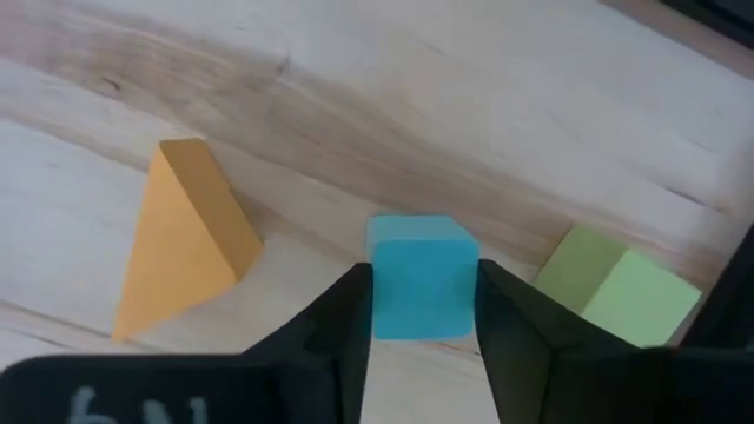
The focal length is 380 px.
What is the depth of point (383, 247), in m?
0.095
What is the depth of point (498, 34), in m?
0.119
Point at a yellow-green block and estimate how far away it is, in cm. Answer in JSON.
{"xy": [606, 282], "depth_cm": 10.8}
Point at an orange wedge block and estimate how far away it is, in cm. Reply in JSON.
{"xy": [197, 245], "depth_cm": 10.0}
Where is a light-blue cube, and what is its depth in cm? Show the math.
Position in the image: (422, 249)
Opposite edges: (374, 277), (476, 277)
Apparent size = 476 - 374 = 102 px
True size ≈ 2.7 cm
Depth = focal length × true size / apparent size = 380 × 2.7 / 102 = 10.1 cm
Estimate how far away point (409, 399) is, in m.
0.145
